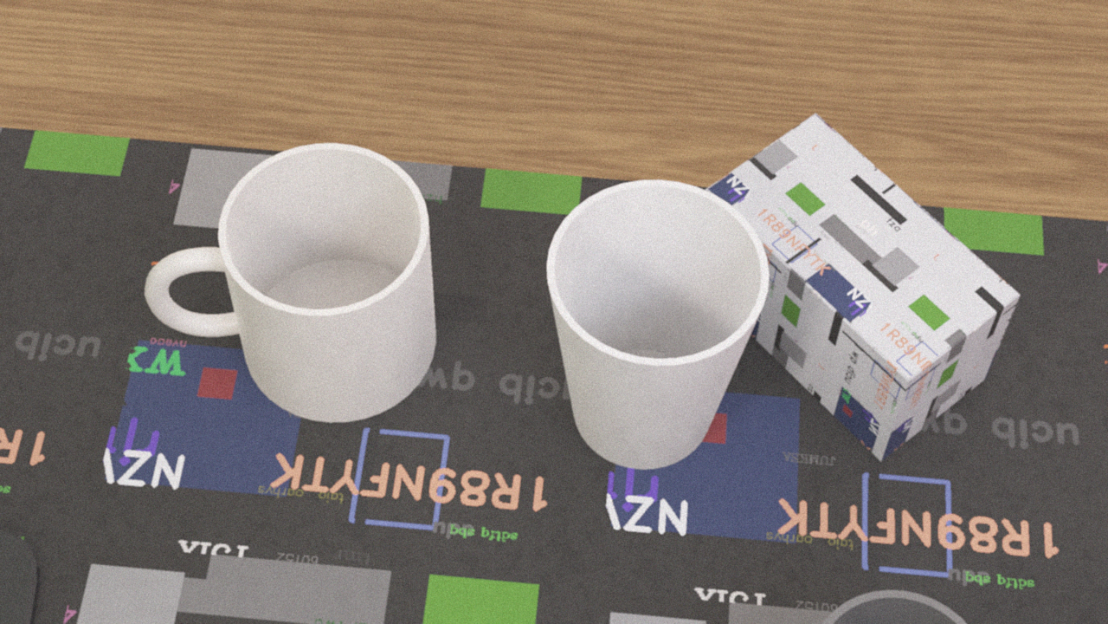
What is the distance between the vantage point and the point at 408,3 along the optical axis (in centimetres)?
215.4

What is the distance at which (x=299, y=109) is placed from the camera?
81.54 inches

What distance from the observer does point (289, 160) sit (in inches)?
32.74

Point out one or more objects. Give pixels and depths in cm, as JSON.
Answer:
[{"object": "mug", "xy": [319, 258], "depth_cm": 90.0}]

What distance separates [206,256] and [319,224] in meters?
0.077

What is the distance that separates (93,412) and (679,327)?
266 millimetres

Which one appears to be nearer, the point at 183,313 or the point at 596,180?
the point at 183,313

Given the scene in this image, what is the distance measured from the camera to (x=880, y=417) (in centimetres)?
83.2

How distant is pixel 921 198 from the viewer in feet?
6.633

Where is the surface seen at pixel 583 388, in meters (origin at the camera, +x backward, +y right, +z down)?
(-0.802, 0.012, 0.032)

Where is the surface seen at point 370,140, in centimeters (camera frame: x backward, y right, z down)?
(-205.0, -19.6, -18.3)

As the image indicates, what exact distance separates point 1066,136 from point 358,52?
0.776 m

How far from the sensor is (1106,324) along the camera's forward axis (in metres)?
0.896

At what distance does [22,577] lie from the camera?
0.808 meters

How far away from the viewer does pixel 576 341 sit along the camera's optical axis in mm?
765

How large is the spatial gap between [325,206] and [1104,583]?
1.247 feet

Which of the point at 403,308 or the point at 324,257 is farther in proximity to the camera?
the point at 324,257

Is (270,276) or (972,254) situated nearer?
(972,254)
